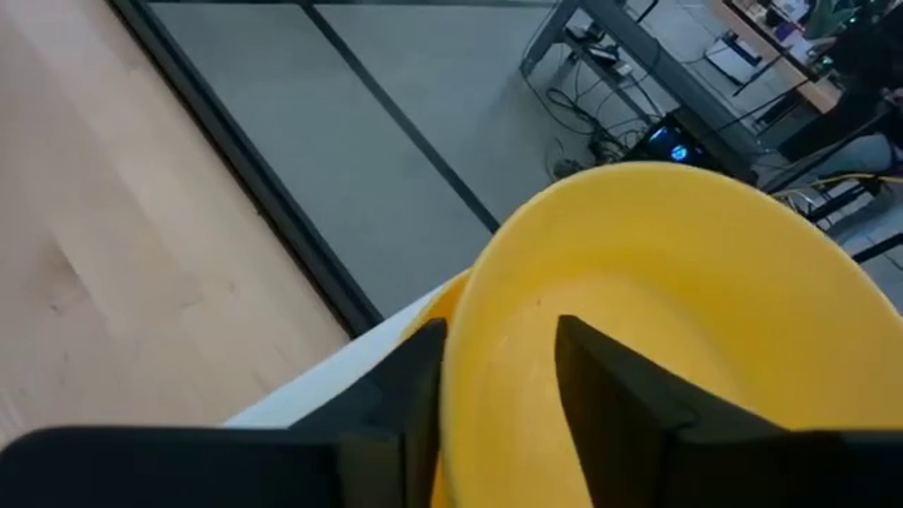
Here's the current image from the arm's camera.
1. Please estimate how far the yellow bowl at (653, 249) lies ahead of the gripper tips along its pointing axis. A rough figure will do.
30 mm.
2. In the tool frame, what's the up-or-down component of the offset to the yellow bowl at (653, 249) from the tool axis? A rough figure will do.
Up: 11 mm.
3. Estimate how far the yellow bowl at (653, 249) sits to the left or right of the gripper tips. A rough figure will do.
Right: 48 mm.
